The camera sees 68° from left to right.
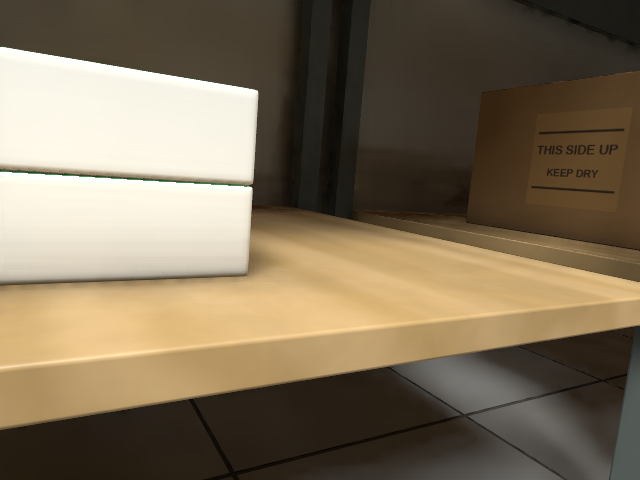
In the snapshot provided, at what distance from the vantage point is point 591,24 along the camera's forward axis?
119.2 centimetres

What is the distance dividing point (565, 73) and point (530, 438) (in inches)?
42.12

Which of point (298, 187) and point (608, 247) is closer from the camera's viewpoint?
point (608, 247)

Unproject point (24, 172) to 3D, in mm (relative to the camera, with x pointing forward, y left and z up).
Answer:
(210, 131, 30)

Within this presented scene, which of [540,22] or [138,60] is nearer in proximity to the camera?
[138,60]

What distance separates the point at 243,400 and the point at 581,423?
1.389 feet

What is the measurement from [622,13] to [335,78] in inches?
34.58

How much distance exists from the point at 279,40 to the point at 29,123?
0.729 meters

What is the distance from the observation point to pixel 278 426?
527 millimetres

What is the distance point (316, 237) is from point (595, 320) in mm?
256

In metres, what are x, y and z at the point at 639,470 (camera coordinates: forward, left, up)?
(0.357, -0.242, -0.175)

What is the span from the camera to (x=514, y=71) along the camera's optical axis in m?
1.169

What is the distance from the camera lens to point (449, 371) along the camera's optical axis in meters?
0.724

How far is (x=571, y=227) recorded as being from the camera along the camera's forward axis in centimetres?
66.1

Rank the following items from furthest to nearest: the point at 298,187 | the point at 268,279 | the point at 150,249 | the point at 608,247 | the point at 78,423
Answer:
the point at 298,187 > the point at 608,247 > the point at 78,423 > the point at 268,279 > the point at 150,249

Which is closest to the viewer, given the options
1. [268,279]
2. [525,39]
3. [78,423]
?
[268,279]

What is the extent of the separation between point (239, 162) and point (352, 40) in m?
0.689

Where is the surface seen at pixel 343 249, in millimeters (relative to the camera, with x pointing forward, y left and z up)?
(402, -20, -8)

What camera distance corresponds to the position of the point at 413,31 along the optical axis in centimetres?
100.3

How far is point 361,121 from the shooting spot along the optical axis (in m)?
0.974

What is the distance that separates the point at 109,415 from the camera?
1.713 feet

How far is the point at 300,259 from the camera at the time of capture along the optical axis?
0.338 meters

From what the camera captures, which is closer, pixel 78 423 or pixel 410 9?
pixel 78 423
